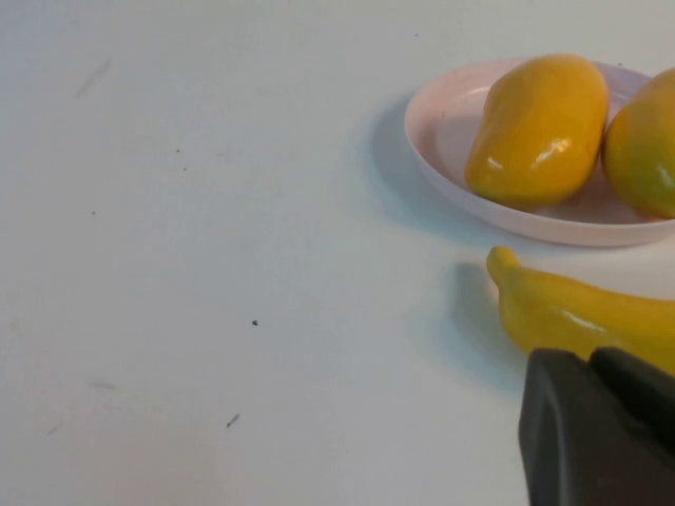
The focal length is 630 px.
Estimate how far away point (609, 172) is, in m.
0.321
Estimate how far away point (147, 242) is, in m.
0.336
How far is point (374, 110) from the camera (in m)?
0.425
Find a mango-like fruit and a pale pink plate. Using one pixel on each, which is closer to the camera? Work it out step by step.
Mango-like fruit: pixel (535, 150), depth ≈ 30.7 cm
Pale pink plate: pixel (444, 113), depth ≈ 40.9 cm
Comparison: 30.7 < 40.9
Closer: mango-like fruit
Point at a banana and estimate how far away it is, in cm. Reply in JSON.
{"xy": [550, 310], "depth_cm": 24.7}
